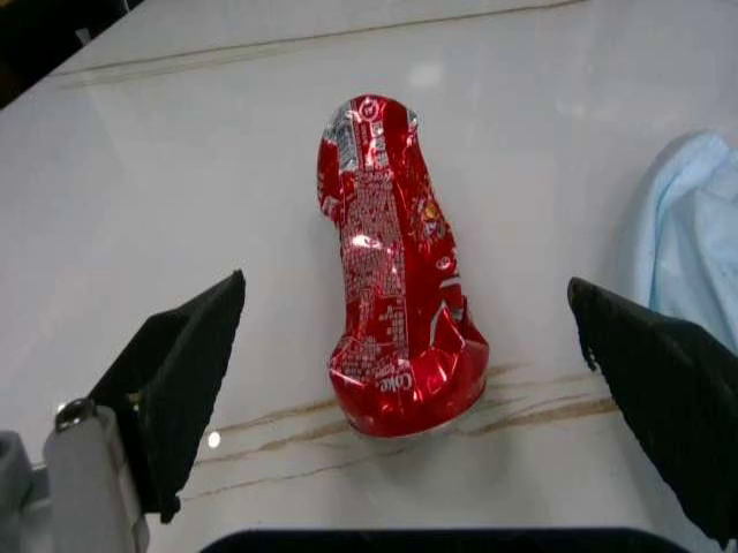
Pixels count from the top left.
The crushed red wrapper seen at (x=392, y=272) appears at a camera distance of 144 mm.
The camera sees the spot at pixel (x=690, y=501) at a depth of 75 mm.
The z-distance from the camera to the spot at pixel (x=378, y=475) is 144 mm.
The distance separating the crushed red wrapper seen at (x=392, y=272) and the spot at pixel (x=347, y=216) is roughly 31 mm.
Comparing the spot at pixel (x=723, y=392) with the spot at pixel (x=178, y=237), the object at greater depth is the spot at pixel (x=178, y=237).
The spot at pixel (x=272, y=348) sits 184 mm from the camera.
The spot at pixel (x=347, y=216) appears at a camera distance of 161 mm.
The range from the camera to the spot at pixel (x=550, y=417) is 144 mm.
